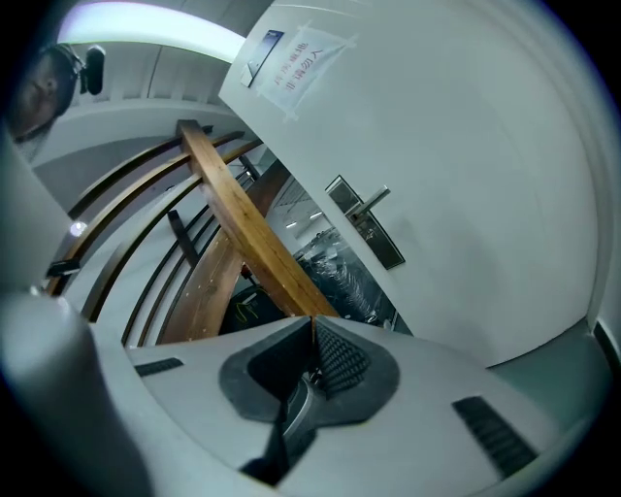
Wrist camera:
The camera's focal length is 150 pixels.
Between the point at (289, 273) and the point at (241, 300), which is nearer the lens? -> The point at (289, 273).
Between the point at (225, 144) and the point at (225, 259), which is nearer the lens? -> The point at (225, 259).
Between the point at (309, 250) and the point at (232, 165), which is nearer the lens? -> The point at (309, 250).
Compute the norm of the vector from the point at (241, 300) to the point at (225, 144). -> 1.407 m.
